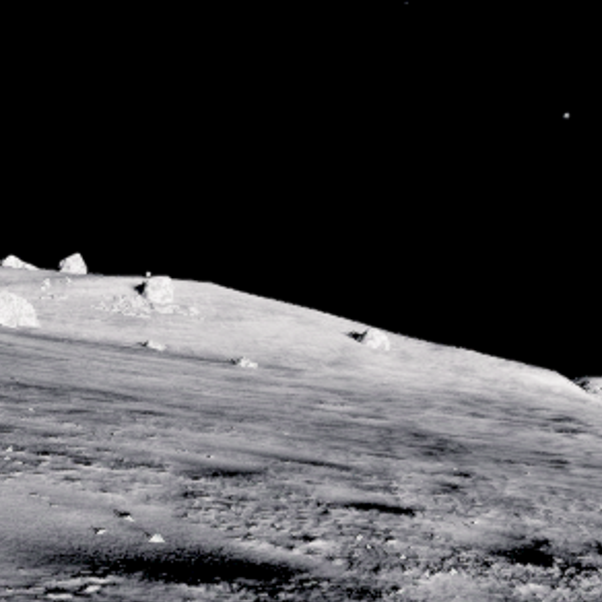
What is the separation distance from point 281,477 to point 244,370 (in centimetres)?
3420

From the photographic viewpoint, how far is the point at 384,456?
8.54 meters

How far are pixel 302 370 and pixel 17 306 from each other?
825 inches

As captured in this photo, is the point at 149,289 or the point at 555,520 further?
the point at 149,289

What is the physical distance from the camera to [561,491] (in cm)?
811

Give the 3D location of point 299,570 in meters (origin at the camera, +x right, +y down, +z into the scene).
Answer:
(-0.01, 1.15, 2.69)

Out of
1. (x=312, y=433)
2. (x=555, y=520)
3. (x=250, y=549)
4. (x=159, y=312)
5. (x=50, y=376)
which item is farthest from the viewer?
(x=159, y=312)

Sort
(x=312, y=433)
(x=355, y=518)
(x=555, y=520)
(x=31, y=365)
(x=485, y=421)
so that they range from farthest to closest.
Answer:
1. (x=485, y=421)
2. (x=31, y=365)
3. (x=312, y=433)
4. (x=555, y=520)
5. (x=355, y=518)

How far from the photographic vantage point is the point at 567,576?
3560mm

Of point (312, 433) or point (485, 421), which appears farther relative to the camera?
point (485, 421)

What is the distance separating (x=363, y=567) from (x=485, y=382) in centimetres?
6925

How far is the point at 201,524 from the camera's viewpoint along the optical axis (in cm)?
314

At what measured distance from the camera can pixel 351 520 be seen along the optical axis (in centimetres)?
396

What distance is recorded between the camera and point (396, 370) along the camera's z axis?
6384cm

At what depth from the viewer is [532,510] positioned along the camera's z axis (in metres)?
5.95

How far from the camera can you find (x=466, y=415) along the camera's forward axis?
92.9 ft

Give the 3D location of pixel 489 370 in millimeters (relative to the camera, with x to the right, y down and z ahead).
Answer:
(21518, 8642, 79511)

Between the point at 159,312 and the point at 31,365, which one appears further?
the point at 159,312

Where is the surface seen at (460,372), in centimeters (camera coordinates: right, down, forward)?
(1693, 824, 7359)

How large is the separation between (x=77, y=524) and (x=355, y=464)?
460cm

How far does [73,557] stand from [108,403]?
7.07 meters

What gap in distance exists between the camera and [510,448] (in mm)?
15620

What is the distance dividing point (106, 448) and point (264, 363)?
4478 centimetres
